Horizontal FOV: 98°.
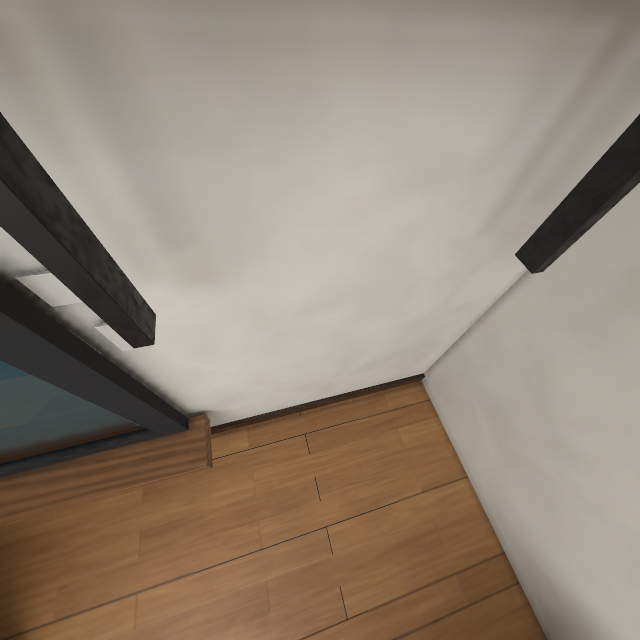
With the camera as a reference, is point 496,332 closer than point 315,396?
Yes

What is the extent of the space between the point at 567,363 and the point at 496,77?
1035mm

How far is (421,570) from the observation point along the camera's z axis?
4.935 feet

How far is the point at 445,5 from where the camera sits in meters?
0.39

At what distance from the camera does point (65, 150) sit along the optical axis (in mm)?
413

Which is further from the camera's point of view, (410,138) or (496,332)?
(496,332)

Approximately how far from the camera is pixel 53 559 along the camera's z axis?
1427 millimetres

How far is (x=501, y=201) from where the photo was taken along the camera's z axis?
755mm

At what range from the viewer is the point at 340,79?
16.95 inches

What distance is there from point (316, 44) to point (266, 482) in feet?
6.31

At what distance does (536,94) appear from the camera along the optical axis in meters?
0.53

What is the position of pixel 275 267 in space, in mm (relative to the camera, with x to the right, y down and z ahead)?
(-119, -141, 733)

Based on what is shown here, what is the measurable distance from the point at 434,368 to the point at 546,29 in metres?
1.73

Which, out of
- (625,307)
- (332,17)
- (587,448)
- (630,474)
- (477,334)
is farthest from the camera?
(477,334)

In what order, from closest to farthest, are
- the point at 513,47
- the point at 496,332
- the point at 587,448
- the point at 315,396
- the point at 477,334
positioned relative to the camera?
the point at 513,47
the point at 587,448
the point at 496,332
the point at 477,334
the point at 315,396

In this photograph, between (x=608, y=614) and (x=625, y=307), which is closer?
(x=625, y=307)

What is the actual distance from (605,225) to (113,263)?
1306 millimetres

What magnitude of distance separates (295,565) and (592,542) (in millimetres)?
1351

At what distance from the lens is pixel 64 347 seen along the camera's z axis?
0.65 meters

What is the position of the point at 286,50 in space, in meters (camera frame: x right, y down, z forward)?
(-0.047, -0.381, 0.386)

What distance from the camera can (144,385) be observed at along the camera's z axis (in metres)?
1.07

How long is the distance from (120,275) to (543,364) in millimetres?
1456

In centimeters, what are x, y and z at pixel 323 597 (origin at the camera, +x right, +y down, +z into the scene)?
(1.8, 144.0, 141.9)
